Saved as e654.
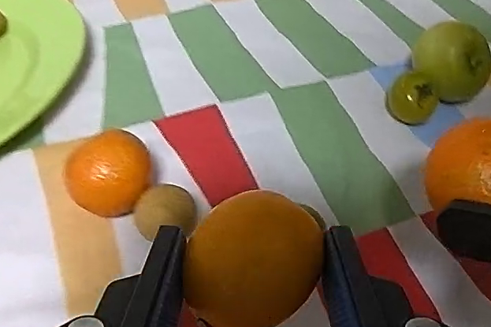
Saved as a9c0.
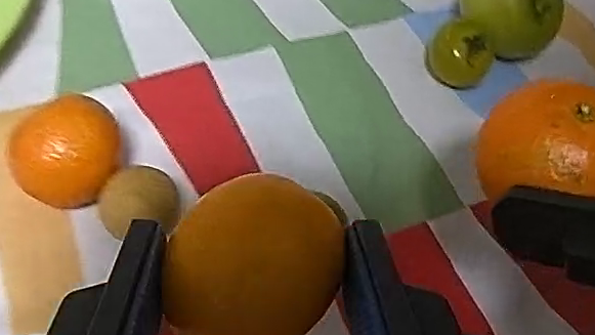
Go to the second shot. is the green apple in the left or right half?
right
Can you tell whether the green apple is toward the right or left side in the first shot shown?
right
